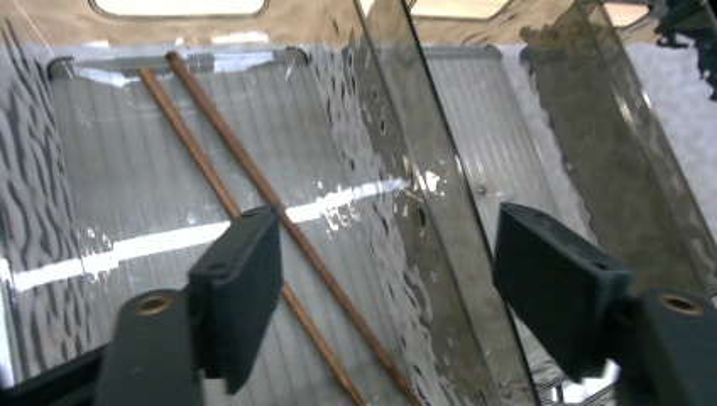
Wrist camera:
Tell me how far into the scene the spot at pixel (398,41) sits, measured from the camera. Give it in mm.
roughly 207 mm

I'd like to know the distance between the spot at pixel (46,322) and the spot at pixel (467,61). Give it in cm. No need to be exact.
roughly 32 cm

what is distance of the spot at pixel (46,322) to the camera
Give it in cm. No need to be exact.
roughly 12 cm

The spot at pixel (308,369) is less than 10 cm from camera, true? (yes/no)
no

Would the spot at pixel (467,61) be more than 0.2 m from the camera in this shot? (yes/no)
yes

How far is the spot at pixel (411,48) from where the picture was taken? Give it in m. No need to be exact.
roughly 0.20 m

